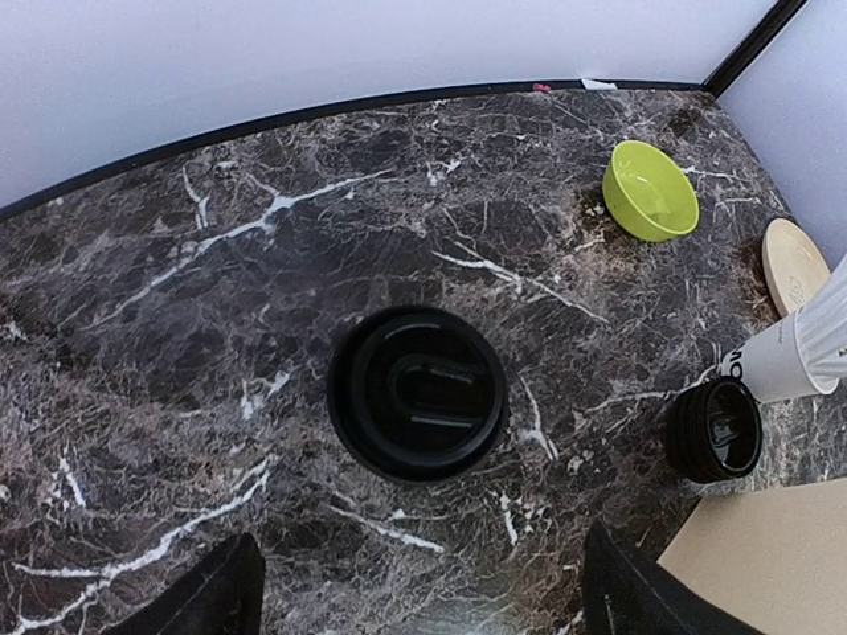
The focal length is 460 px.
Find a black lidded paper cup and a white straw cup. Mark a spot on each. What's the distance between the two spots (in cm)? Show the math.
Black lidded paper cup: pixel (417, 393), depth ≈ 20.2 cm
White straw cup: pixel (774, 367), depth ≈ 32.1 cm
Difference across the image ≈ 32.8 cm
Depth difference = 32.1 − 20.2 = 11.9 cm
Straight-line distance = √(difference across the image² + depth difference²) = √(32.8² + 11.9²) = 34.9 cm
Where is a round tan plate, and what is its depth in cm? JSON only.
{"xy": [797, 262], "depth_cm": 49.3}
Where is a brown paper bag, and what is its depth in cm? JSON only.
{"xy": [774, 556], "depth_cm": 20.7}
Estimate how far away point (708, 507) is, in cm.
32.1
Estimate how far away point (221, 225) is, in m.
0.339
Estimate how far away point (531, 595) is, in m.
0.288
